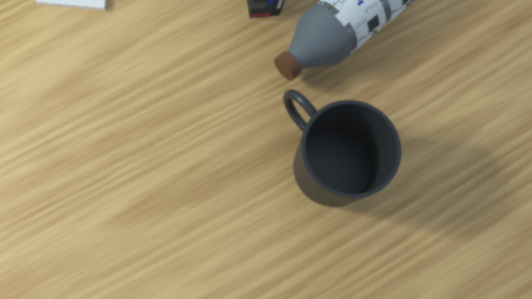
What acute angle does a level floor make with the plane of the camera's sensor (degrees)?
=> 16
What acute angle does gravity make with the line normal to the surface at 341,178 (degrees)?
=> 0
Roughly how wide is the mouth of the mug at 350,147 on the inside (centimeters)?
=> 9.1
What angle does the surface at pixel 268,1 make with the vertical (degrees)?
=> 1
